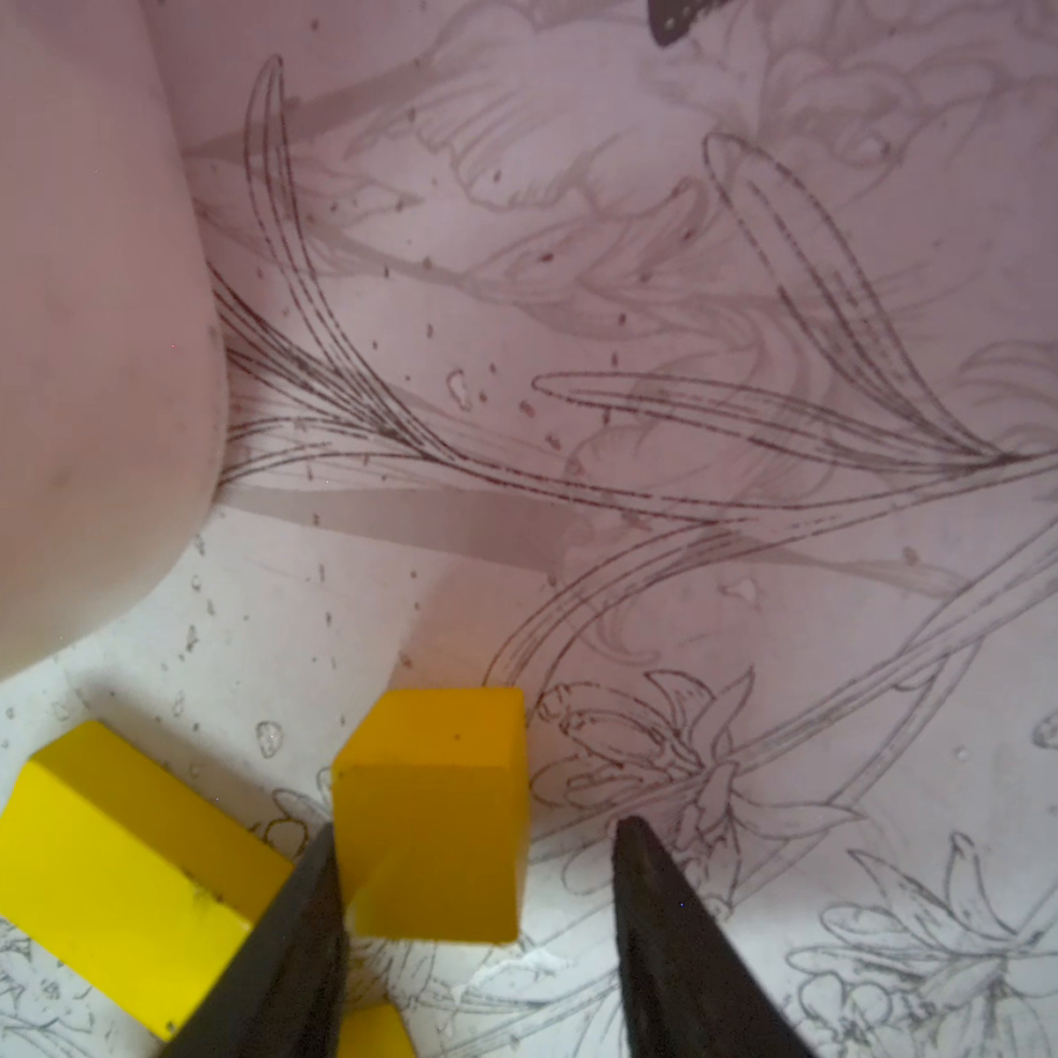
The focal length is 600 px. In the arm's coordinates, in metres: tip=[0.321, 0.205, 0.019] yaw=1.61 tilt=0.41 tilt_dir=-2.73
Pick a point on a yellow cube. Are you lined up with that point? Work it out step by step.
Yellow cube: at (427, 796)
Going straight down, the gripper lands at: (483, 857)
Gap right in the picture ≈ -0.006 m
Gap up in the picture ≈ 0.016 m
Picture right, in the arm's axes = (cos(yaw), sin(yaw)) = (cos(1.61), sin(1.61)) = (-0.039, 0.999)
Picture up, in the arm's axes = (-sin(yaw), cos(yaw)) = (-0.999, -0.039)
Move = gap right · picture right + gap up · picture up = -0.006 · (-0.039, 0.999) + 0.016 · (-0.999, -0.039) = (-0.016, -0.007) m
Goal = tip + move = (0.321, 0.205) + (-0.016, -0.007) = (0.305, 0.198) m
Distance to move = √((-0.016)² + (-0.007)²) = 0.017 m
Lined up (within 0.02 m)? 0.017 < 0.02, so yes
